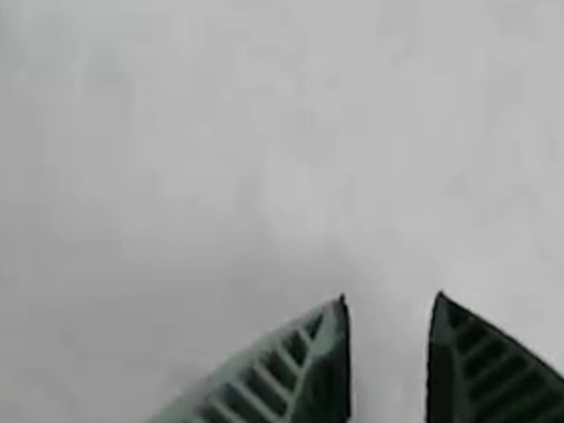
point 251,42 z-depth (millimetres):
179
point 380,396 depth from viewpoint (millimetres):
165
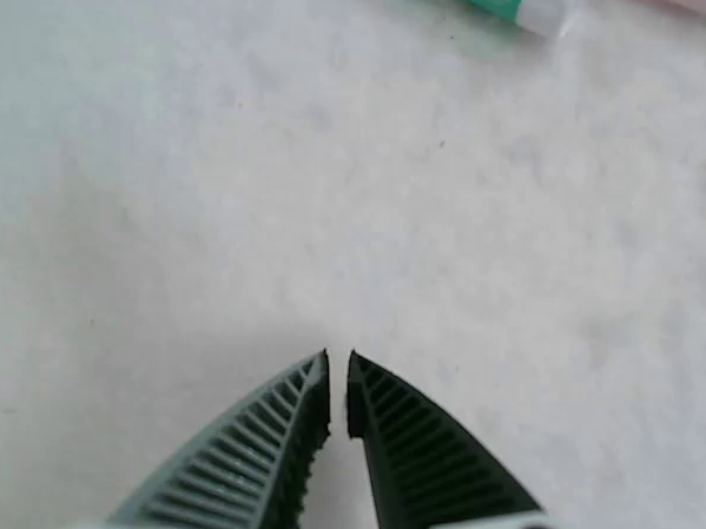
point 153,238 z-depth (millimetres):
191
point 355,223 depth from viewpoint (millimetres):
180
